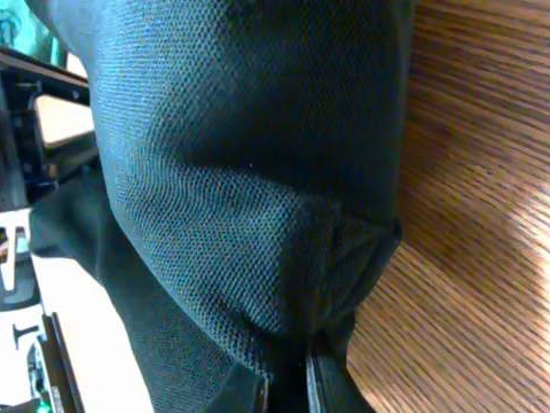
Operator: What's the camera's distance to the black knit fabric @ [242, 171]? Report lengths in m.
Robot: 0.090
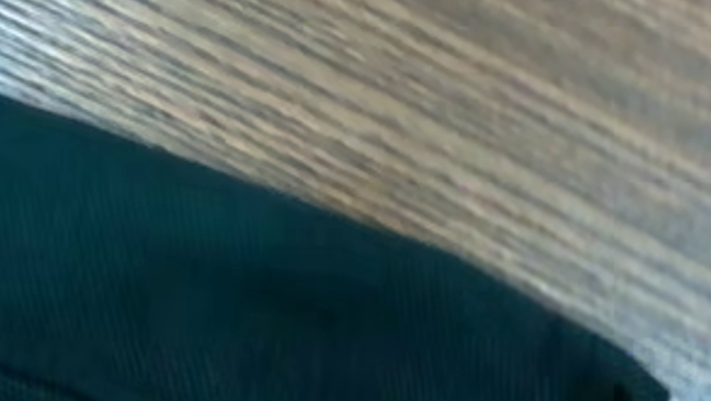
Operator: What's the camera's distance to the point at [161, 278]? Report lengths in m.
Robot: 0.101
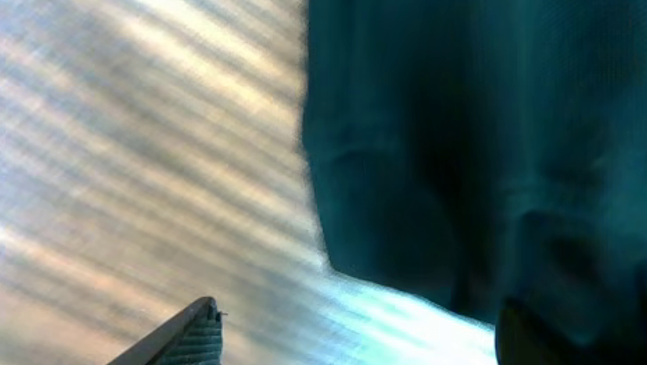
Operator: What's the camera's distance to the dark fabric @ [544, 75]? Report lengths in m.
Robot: 0.104
